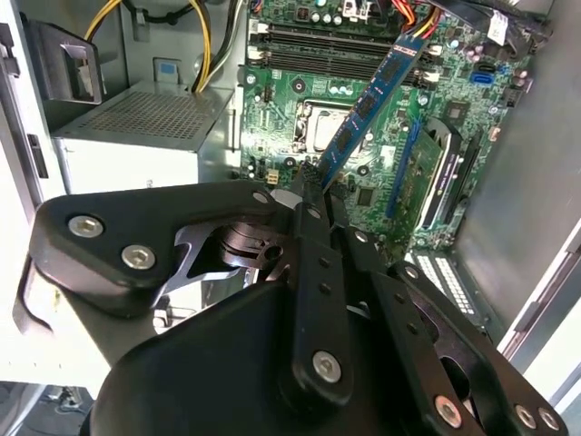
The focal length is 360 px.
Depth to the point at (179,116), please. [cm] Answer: 25.6 cm
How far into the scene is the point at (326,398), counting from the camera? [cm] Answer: 6.0 cm
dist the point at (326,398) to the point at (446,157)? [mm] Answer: 260 mm
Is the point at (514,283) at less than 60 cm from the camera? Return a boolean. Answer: true
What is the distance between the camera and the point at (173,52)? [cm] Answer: 31.7 cm
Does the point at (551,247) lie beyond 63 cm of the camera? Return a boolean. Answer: false
